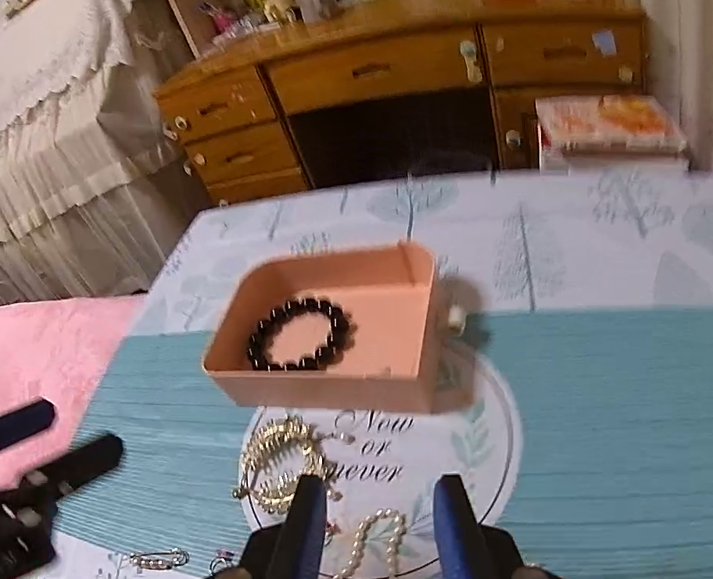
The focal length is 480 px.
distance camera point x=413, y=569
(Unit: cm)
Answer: 24.7 cm
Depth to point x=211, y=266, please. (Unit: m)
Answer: 0.542 m
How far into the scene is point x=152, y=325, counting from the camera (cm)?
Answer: 50.2 cm
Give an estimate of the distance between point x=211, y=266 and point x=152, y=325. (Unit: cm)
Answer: 9.7 cm
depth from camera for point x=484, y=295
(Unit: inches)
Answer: 15.1 in
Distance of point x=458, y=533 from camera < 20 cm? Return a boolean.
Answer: true
